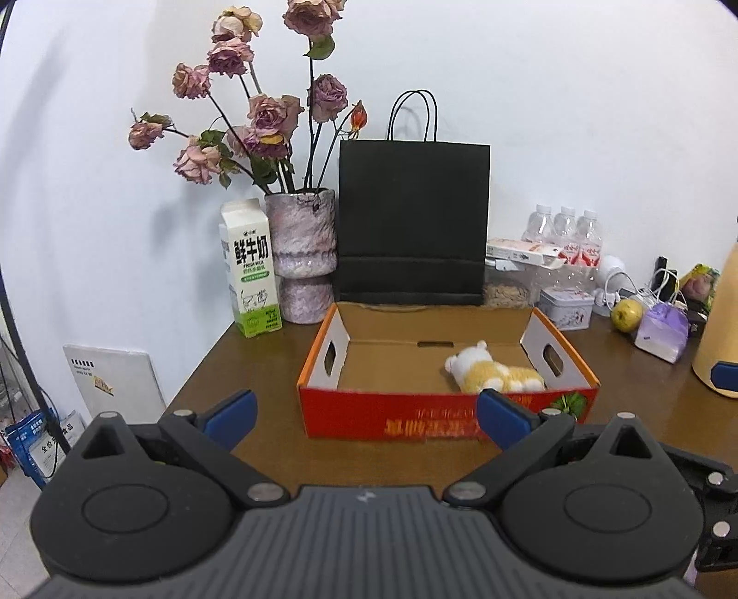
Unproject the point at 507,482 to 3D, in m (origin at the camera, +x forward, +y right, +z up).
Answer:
(0.061, 0.029, -0.037)

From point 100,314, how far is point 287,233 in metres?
0.69

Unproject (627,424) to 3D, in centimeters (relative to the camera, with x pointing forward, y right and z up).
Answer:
(7.3, 7.4, -3.3)

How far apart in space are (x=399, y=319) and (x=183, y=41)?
0.77 meters

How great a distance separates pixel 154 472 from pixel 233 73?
495mm

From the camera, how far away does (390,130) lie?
22.93 inches

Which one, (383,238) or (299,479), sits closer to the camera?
(299,479)

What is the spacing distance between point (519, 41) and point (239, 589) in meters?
0.82

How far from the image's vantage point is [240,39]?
363mm

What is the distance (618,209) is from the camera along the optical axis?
624 mm

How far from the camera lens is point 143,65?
0.52 metres

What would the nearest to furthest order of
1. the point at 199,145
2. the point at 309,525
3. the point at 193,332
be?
the point at 309,525
the point at 199,145
the point at 193,332

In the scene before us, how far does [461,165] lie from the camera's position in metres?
0.51

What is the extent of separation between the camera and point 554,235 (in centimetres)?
64.4

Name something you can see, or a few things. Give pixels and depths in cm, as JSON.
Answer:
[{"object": "box", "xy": [443, 414], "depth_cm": 33.1}, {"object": "vase", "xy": [302, 258], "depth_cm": 57.3}]

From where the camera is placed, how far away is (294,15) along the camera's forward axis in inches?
11.01

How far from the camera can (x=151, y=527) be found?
1.62 inches

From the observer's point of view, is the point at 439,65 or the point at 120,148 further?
the point at 120,148
